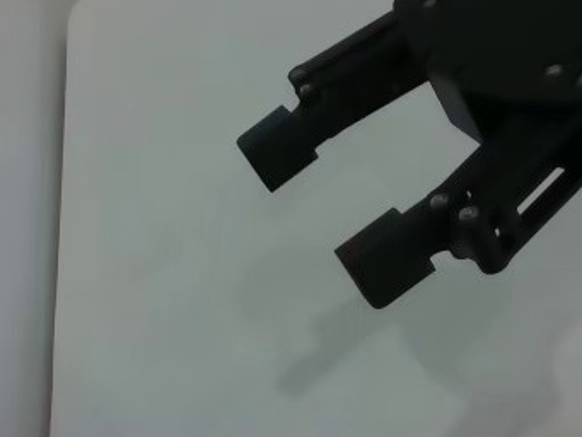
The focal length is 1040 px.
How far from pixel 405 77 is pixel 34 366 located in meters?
0.288

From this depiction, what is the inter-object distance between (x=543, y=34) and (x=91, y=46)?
390mm

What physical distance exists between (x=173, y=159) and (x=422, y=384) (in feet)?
0.642

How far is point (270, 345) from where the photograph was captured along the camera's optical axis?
41.6 centimetres

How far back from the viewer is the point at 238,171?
48.2 centimetres

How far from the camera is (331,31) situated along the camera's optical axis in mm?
498

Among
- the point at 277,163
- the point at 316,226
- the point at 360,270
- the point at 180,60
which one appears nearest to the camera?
the point at 360,270

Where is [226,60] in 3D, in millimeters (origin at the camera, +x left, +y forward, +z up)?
(33, 531, 80)

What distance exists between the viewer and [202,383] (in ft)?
1.390

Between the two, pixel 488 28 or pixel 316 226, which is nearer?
pixel 488 28

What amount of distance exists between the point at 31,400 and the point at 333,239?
0.175m

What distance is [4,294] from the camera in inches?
19.78

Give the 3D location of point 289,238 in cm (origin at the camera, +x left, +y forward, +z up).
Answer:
(0.1, 44.3, -0.8)

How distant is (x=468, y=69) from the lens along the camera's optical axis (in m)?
0.259

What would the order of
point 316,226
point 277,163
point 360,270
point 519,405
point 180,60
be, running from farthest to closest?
1. point 180,60
2. point 316,226
3. point 519,405
4. point 277,163
5. point 360,270

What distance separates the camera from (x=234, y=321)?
0.433 meters

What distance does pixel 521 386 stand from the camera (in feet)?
1.151

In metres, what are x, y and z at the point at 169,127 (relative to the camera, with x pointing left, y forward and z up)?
(0.061, 0.525, 0.046)

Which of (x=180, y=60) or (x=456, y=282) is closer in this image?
(x=456, y=282)

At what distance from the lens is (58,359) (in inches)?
18.82

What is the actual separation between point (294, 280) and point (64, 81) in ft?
0.848

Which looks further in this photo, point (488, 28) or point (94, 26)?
point (94, 26)
